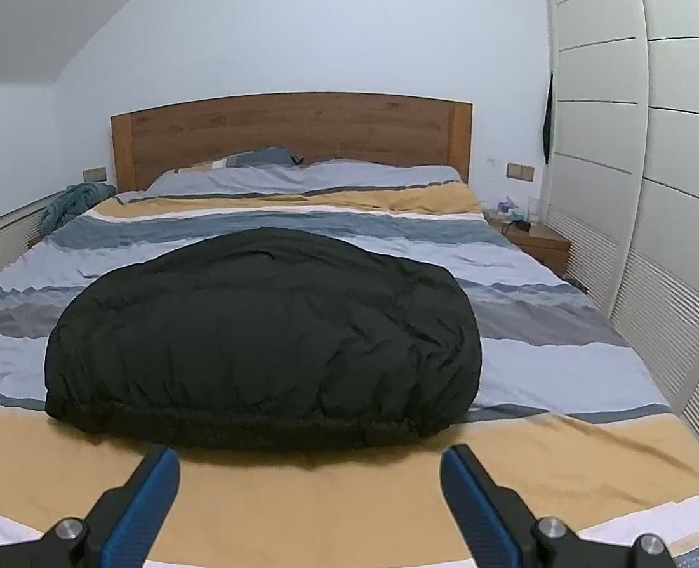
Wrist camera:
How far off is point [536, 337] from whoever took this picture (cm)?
roughly 62.8 centimeters

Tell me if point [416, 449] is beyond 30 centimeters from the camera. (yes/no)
yes

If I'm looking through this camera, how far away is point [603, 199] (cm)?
roughly 140.3 centimeters

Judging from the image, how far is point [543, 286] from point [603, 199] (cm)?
roughly 93.1 centimeters

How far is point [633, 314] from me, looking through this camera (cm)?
roughly 121.8 centimeters

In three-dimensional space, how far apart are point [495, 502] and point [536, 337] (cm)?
roughly 62.6 centimeters

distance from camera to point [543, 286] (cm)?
roughly 84.8 centimeters

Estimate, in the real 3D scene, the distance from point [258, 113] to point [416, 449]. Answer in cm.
roughly 173.4 centimeters

